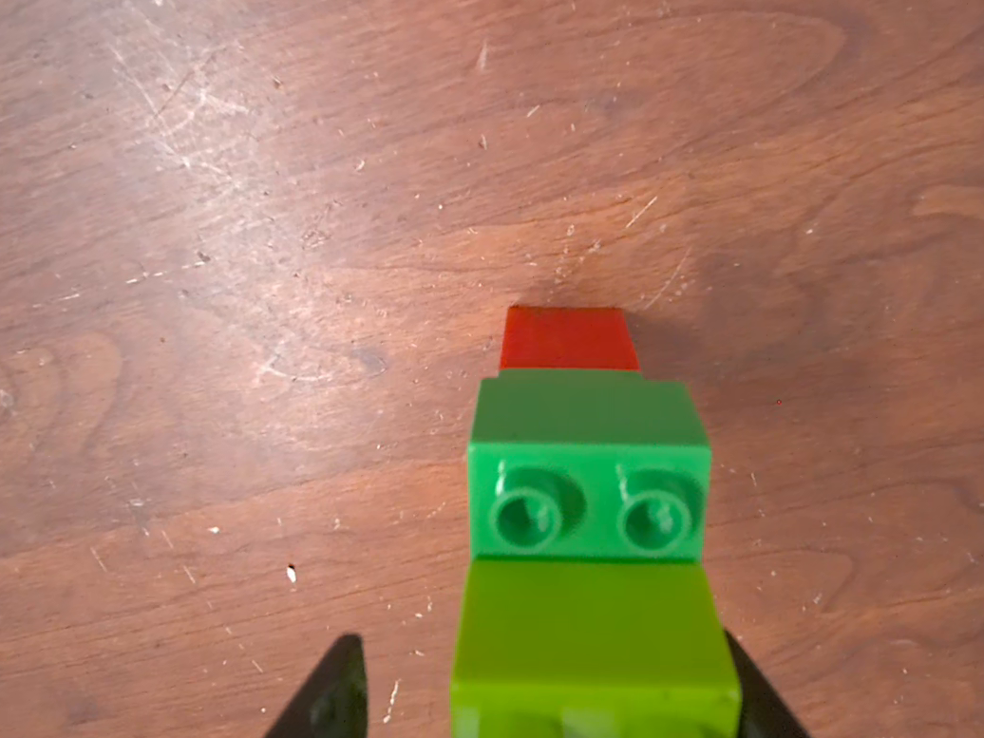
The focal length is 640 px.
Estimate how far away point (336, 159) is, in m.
0.17
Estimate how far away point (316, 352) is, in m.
0.18
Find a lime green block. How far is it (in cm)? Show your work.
Position in the image: (597, 685)
Edges: (452, 724), (737, 724)
Size in pixels = 737 - 452 = 285 px
Real size: about 3.2 cm
Distance = focal length * real size / size in pixels = 640 * 3.2 / 285 = 7.2 cm
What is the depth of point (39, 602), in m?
0.21
